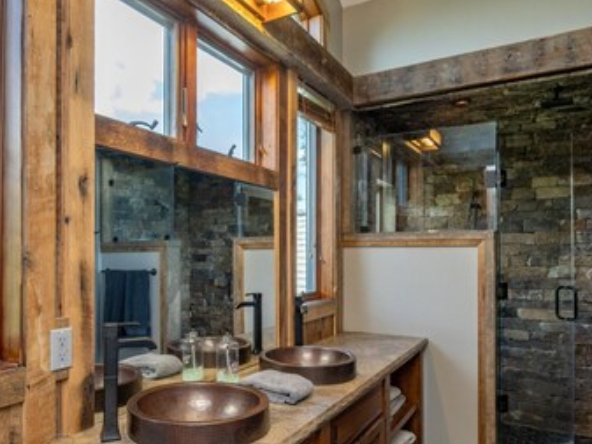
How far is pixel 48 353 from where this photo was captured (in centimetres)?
120

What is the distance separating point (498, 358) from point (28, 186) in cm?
267

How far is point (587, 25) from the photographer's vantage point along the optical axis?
2709mm

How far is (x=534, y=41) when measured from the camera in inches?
110

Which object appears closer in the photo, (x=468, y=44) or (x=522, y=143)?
(x=468, y=44)

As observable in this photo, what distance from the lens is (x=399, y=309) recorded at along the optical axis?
310cm

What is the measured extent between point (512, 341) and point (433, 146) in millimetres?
1619

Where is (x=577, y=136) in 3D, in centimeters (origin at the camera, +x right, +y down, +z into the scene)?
(193, -59, 372)

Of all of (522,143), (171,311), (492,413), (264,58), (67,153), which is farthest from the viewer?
(522,143)

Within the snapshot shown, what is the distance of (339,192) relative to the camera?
3182 millimetres

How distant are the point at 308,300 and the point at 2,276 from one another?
1.93 meters

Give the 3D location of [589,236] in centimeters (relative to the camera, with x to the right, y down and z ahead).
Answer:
(199, 11, 366)

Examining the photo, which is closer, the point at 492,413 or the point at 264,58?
the point at 264,58

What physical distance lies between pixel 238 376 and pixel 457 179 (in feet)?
6.39

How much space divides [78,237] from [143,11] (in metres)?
0.90

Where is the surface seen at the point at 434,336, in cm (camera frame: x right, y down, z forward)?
(80, 68, 301)

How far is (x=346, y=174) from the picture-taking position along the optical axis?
3284 millimetres

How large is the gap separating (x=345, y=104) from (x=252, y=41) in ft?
3.57

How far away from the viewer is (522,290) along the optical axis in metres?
3.80

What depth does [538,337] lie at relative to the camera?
374 centimetres

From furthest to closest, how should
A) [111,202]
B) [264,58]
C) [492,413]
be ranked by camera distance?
[492,413], [264,58], [111,202]

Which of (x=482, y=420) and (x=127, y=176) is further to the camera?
(x=482, y=420)

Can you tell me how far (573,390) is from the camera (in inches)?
143
